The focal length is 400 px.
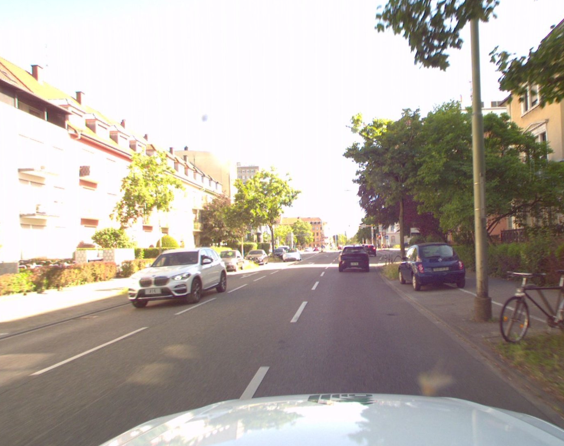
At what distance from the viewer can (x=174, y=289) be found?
38.2 feet

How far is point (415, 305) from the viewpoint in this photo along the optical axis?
955 cm

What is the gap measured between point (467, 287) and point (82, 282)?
1718 cm

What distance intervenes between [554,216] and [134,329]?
65.5ft

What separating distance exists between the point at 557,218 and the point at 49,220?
31.4 metres

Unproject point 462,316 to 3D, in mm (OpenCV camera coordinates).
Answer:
(3840, 1926, 7813)

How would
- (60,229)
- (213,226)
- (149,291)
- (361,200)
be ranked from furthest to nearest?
(213,226), (361,200), (60,229), (149,291)

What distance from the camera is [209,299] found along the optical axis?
41.1ft

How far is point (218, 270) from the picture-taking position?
46.8 feet

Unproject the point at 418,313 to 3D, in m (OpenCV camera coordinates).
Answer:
(3.07, 1.99, 8.36)

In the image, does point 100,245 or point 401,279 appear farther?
point 100,245

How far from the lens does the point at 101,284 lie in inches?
819

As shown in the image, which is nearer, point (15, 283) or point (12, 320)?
point (12, 320)

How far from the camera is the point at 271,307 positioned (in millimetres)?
9905

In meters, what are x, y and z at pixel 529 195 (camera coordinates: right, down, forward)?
(10.65, -1.20, 15.74)

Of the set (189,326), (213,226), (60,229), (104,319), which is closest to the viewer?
(189,326)

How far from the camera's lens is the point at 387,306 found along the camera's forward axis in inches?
374

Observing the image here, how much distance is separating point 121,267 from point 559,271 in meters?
23.3

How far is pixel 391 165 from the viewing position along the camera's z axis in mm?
18061

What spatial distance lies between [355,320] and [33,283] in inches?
570

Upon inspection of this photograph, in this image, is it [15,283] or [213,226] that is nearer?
[15,283]

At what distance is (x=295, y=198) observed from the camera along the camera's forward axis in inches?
1834

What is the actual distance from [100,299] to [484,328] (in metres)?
12.6
